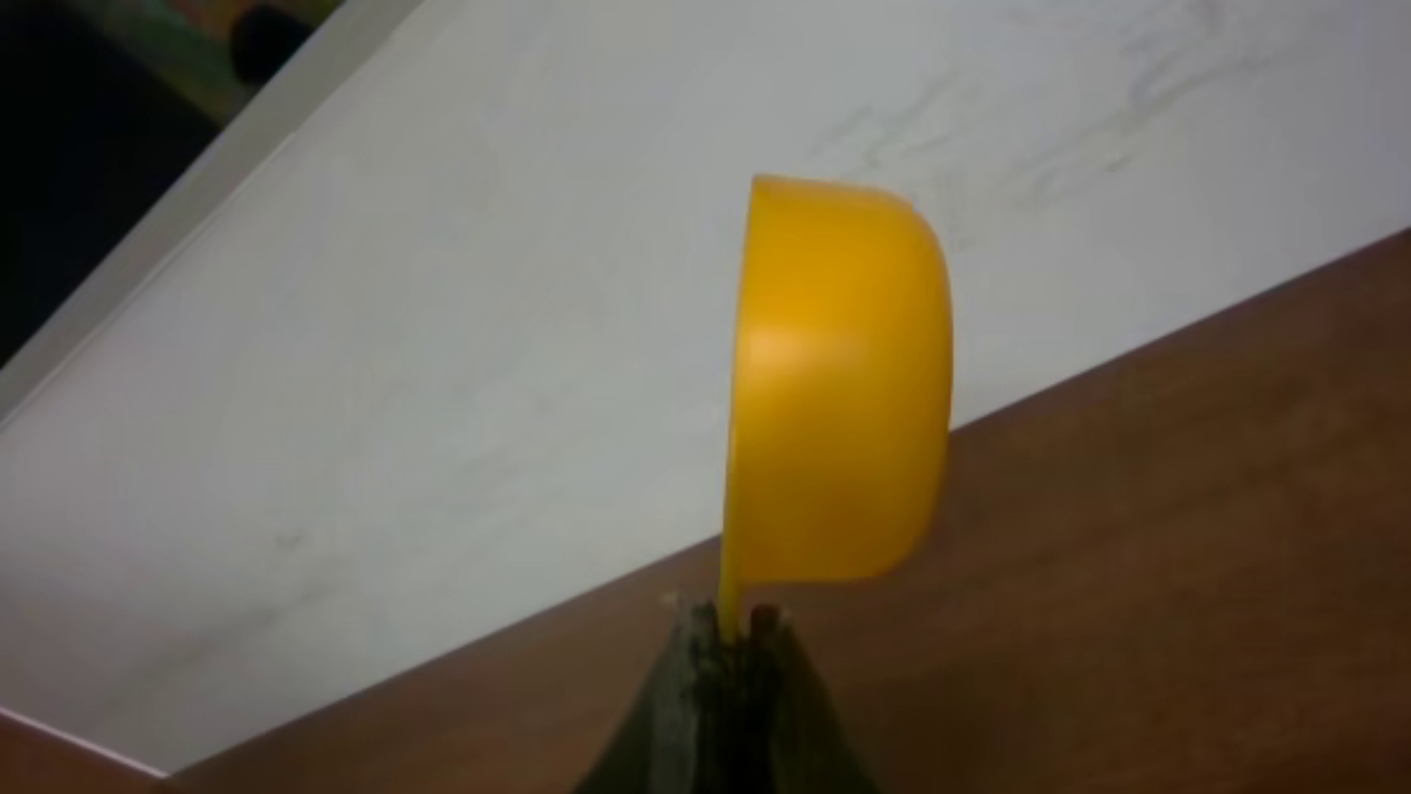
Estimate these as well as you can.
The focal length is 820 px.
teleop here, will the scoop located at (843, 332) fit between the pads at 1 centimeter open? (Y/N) N
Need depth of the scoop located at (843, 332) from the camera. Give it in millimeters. It's 95 millimeters away.
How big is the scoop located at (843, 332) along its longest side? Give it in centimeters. 5.0 centimeters.
